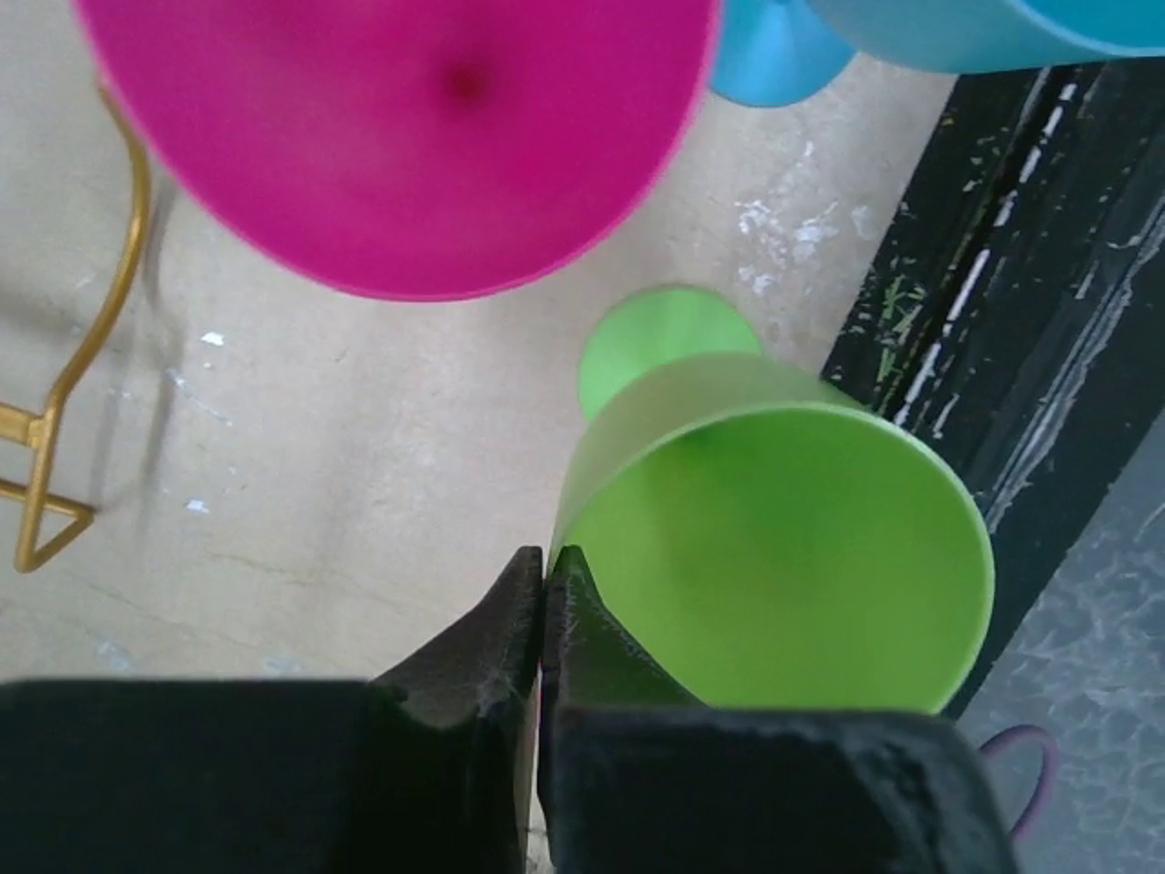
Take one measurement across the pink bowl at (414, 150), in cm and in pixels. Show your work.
Actual size ≈ 7.1 cm
Edges: (157, 150), (672, 150)
Size in pixels = 672 - 157 = 515 px
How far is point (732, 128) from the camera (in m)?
0.255
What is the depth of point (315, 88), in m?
0.141
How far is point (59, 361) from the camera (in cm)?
26.1
